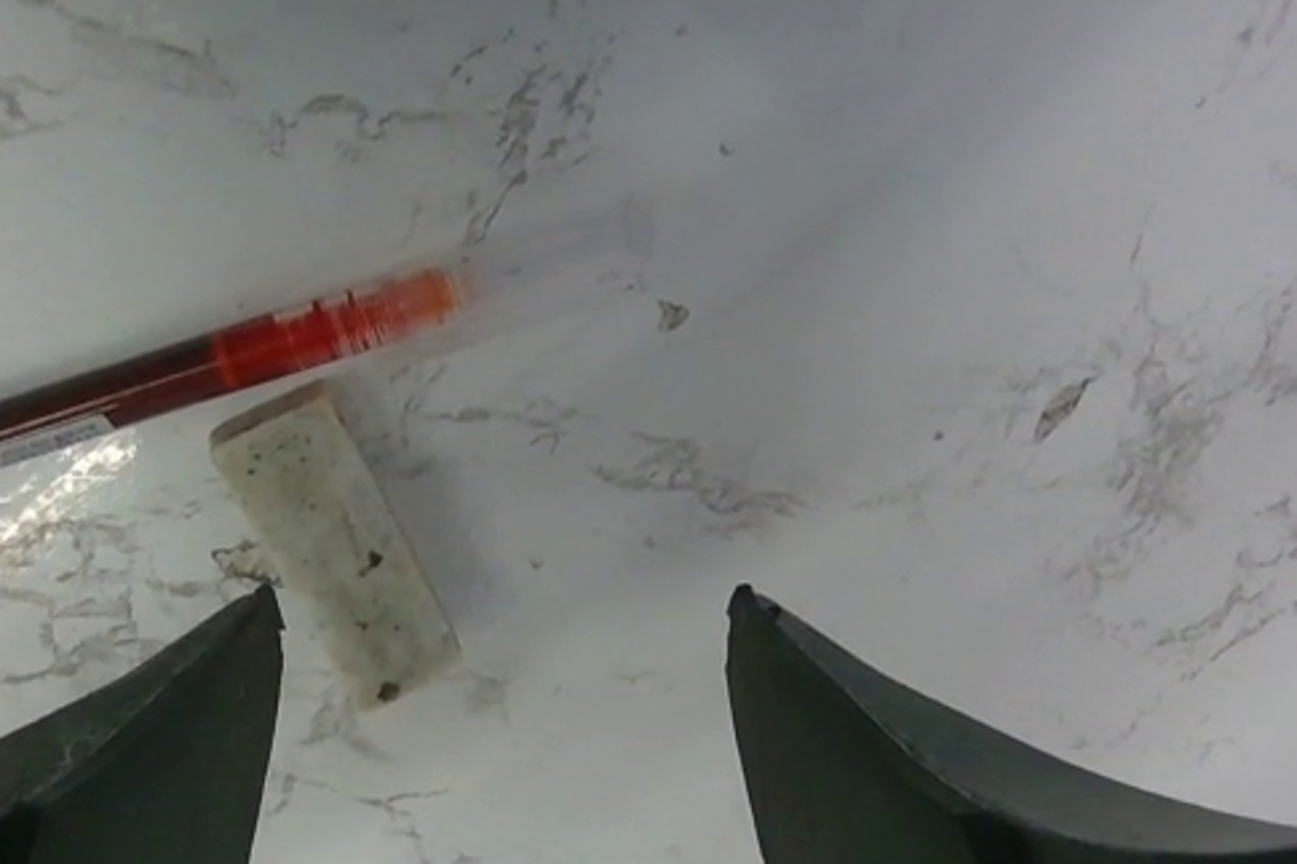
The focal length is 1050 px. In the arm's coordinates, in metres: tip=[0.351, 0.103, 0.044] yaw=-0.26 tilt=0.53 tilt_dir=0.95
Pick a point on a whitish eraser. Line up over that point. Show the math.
Whitish eraser: pixel (287, 456)
Spot straight below the gripper: (463, 520)
Error right in the picture: about -0.029 m
Error up in the picture: about 0.018 m
Picture right, in the arm's axes = (cos(yaw), sin(yaw)) = (cos(-0.26), sin(-0.26)) = (0.966, -0.257)
Picture up, in the arm's axes = (-sin(yaw), cos(yaw)) = (0.257, 0.966)
Move = error right * picture right + error up * picture up = -0.029 * (0.966, -0.257) + 0.018 * (0.257, 0.966) = (-0.023, 0.025) m
Target = tip + move = (0.351, 0.103) + (-0.023, 0.025) = (0.328, 0.128) m
Length of the move = sqrt((-0.023)^2 + 0.025^2) = 0.034 m
Lined up before the move (within 0.02 m)? 0.034 >= 0.02, so no
